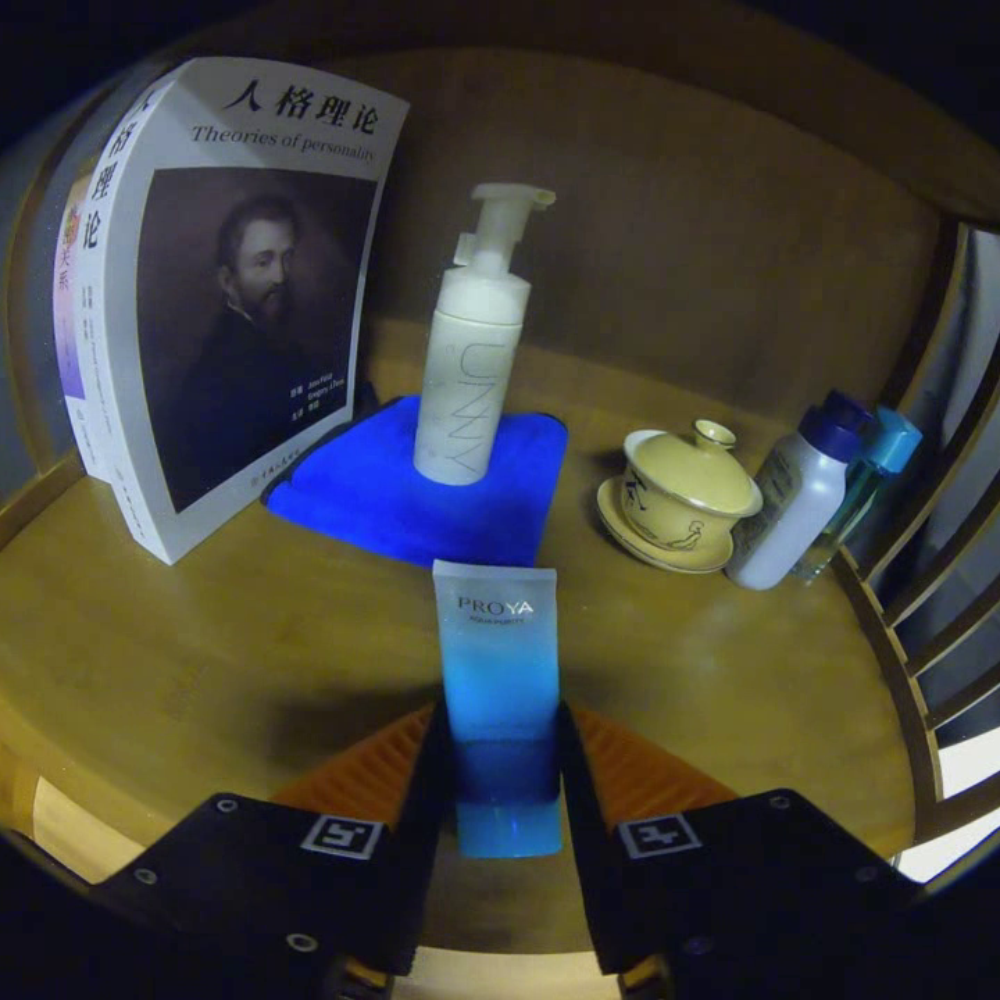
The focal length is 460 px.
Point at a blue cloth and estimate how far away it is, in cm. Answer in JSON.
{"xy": [356, 495], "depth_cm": 20.8}
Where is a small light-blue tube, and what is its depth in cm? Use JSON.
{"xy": [504, 724], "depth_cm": 12.1}
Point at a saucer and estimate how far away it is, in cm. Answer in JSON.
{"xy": [702, 560], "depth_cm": 22.0}
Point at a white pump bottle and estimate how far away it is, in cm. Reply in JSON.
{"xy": [479, 314], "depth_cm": 17.6}
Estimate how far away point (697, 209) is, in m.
0.193
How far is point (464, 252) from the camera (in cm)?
16.7
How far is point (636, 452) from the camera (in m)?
0.220
